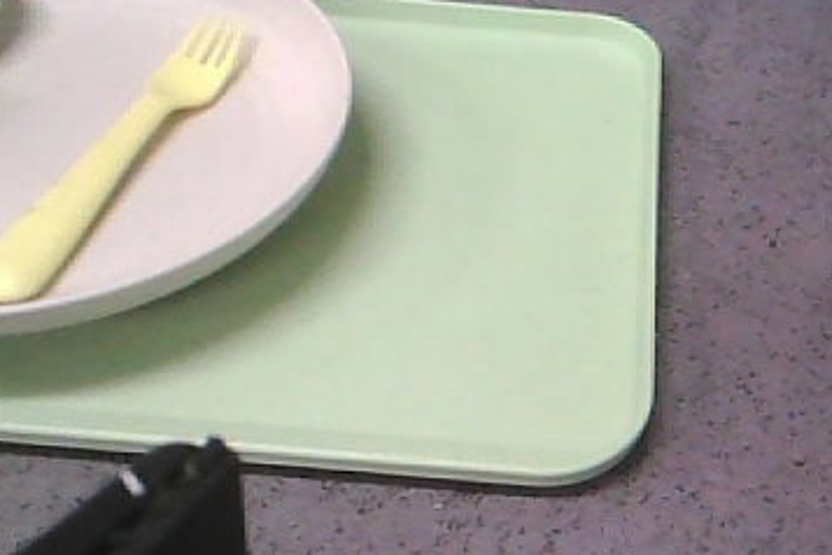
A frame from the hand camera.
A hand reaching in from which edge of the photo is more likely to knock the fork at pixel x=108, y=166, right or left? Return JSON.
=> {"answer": "left"}
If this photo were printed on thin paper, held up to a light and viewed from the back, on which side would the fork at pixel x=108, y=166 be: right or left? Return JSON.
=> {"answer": "right"}
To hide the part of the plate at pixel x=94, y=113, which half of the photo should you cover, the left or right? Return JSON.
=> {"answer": "left"}
